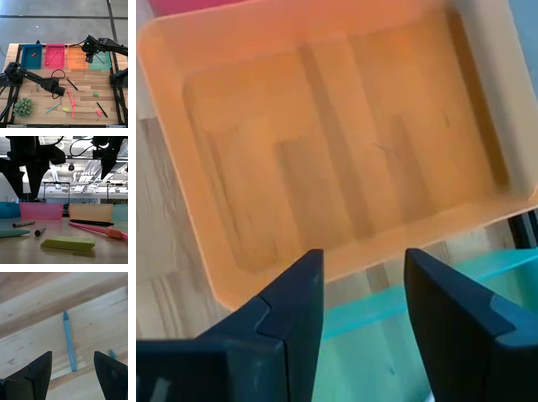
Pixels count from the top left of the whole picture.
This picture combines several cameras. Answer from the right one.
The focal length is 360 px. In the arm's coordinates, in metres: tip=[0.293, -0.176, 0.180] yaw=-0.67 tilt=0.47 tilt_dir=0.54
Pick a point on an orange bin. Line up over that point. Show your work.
Orange bin: pixel (339, 145)
Spot straight below the gripper: (308, 241)
Offset right in the image ≈ 0.026 m
Offset up in the image ≈ 0.080 m
Image right, in the arm's axes = (cos(yaw), sin(yaw)) = (cos(-0.67), sin(-0.67)) = (0.784, -0.621)
Image up, in the arm's axes = (-sin(yaw), cos(yaw)) = (0.621, 0.784)
Move = offset right × image right + offset up × image up = 0.026 × (0.784, -0.621) + 0.080 × (0.621, 0.784) = (0.070, 0.047) m
New position = tip + move = (0.293, -0.176) + (0.070, 0.047) = (0.363, -0.129) m
Distance to move = √(0.070² + 0.047²) = 0.084 m
Already lined up (within 0.02 m)? 0.084 ≥ 0.02, so no
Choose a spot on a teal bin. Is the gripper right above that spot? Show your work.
Teal bin: pixel (529, 296)
Spot straight below the gripper: (308, 241)
Offset right in the image ≈ 0.200 m
Offset up in the image ≈ -0.050 m
Image right, in the arm's axes = (cos(yaw), sin(yaw)) = (cos(-0.67), sin(-0.67)) = (0.784, -0.621)
Image up, in the arm's axes = (-sin(yaw), cos(yaw)) = (0.621, 0.784)
Move = offset right × image right + offset up × image up = 0.200 × (0.784, -0.621) + (-0.050) × (0.621, 0.784) = (0.126, -0.163) m
New position = tip + move = (0.293, -0.176) + (0.126, -0.163) = (0.419, -0.339) m
Distance to move = √(0.126² + (-0.163)²) = 0.206 m
Lined up (within 0.02 m)? 0.206 ≥ 0.02, so no
